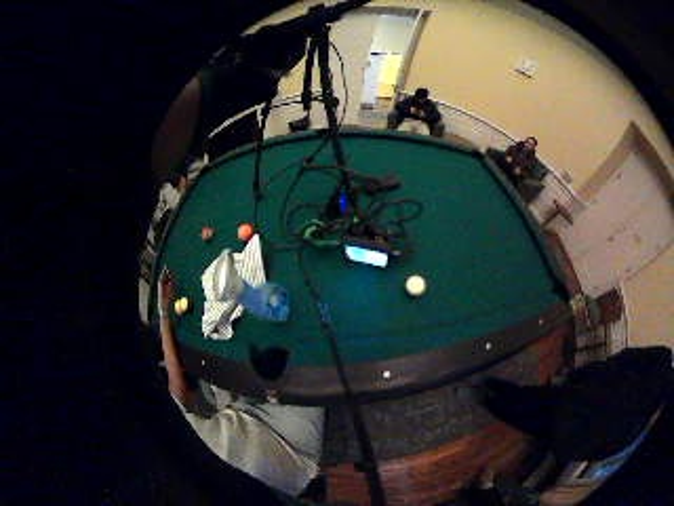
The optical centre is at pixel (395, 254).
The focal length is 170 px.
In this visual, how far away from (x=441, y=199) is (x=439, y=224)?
0.129 meters

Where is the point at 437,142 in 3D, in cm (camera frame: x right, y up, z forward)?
(23.0, 62.2, 80.2)

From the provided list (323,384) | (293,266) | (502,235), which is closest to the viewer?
(323,384)

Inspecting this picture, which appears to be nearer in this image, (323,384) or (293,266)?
(323,384)

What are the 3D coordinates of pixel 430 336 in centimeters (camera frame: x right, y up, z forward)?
(8.4, -19.2, 37.6)

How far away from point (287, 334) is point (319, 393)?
0.152 meters

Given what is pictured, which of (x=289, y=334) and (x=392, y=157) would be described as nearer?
(x=289, y=334)

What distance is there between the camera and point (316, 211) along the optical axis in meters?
0.484

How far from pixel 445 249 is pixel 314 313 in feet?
1.300

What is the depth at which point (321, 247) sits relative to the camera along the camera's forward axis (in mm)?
412

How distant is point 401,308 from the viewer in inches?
15.58

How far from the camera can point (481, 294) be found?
45.7cm

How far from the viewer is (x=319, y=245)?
40.3 cm

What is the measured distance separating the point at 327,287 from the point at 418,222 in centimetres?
32.9

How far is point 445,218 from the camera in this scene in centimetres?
56.6

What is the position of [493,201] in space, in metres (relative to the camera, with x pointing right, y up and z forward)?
(0.454, 0.248, 0.688)

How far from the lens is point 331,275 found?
1.318ft

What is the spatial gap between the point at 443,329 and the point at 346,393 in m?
0.268

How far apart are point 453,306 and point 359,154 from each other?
689 mm

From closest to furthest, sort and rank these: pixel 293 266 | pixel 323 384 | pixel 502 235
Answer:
1. pixel 323 384
2. pixel 293 266
3. pixel 502 235

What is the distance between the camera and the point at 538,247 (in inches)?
23.63

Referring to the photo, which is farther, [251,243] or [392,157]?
[392,157]

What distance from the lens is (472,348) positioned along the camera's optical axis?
0.345 meters
